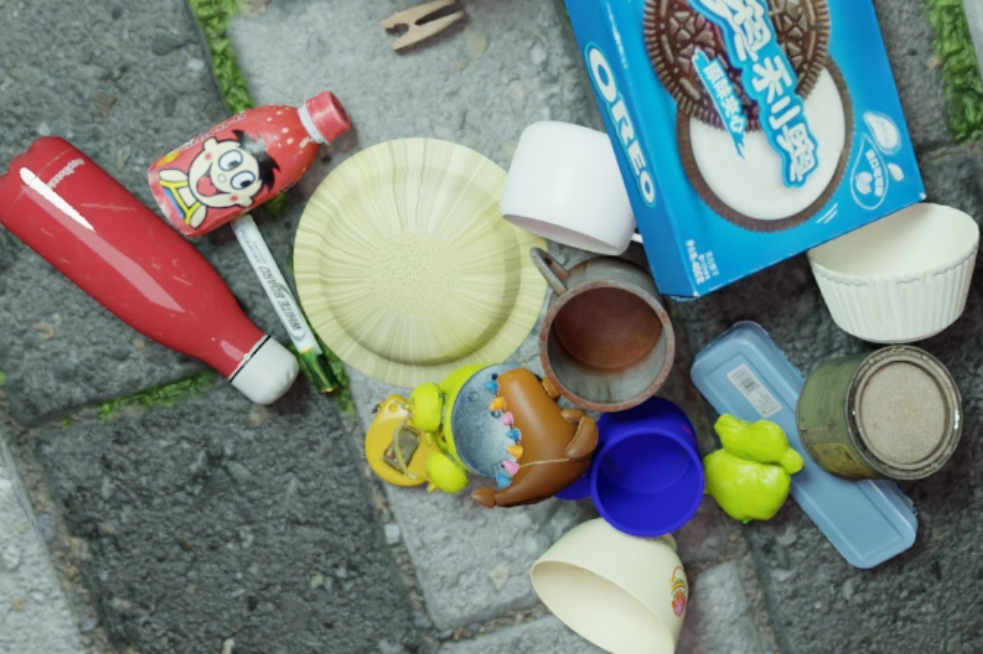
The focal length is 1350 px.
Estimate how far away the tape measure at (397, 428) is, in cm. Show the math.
Edges: (398, 394), (398, 486)
True size: about 6.8 cm
Size in the image = 486 - 394 = 92 px
Distance = focal length * true size / size in the image = 1350 * 6.8 / 92 = 99.8 cm
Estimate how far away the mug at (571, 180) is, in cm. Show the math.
Edges: (500, 205), (632, 206)
True size: about 8.9 cm
Size in the image = sqrt((632 - 500)^2 + (206 - 205)^2) = 132 px
Distance = focal length * true size / size in the image = 1350 * 8.9 / 132 = 91.0 cm
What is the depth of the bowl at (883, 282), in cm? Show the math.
Edges: (807, 254), (977, 254)
True size: about 11.7 cm
Size in the image = 977 - 807 = 170 px
Distance = focal length * true size / size in the image = 1350 * 11.7 / 170 = 92.9 cm
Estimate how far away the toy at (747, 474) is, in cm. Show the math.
Edges: (751, 421), (751, 521)
True size: about 7.2 cm
Size in the image = 521 - 421 = 100 px
Distance = focal length * true size / size in the image = 1350 * 7.2 / 100 = 97.2 cm
